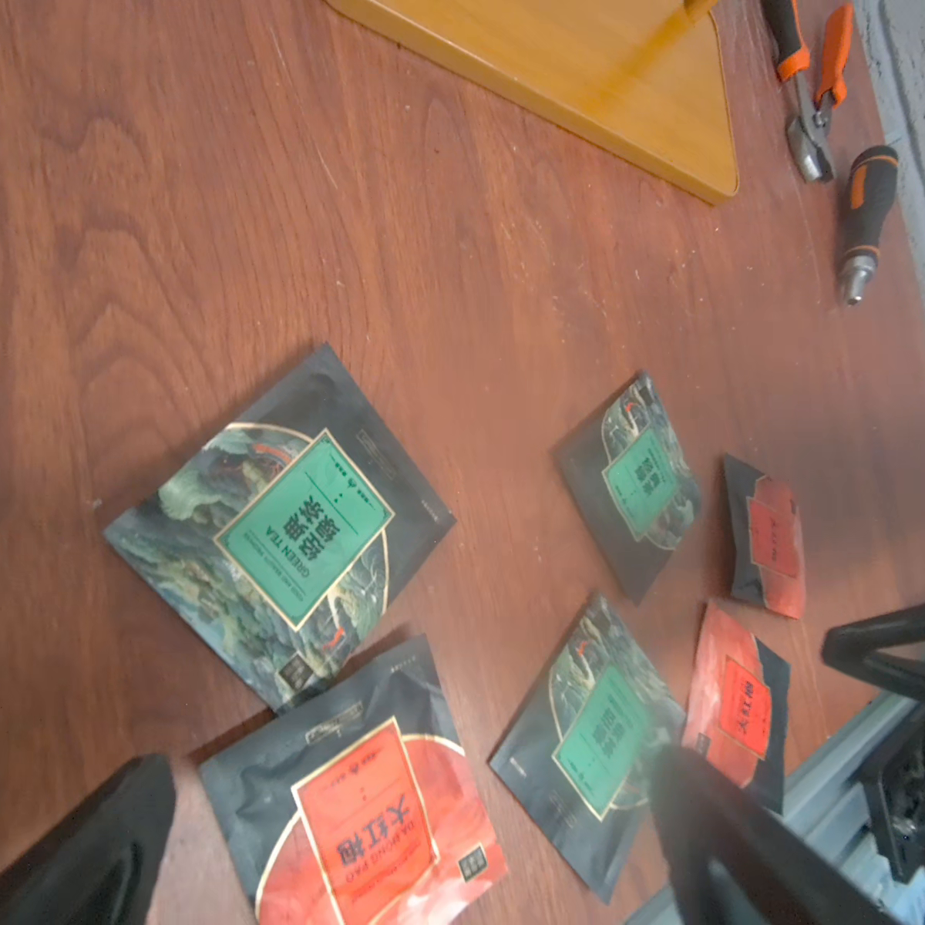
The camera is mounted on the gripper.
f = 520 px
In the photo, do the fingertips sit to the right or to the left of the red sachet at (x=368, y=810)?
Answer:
right
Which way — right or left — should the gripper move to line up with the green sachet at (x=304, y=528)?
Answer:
left
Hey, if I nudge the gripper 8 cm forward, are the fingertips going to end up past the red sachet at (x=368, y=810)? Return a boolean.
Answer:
true
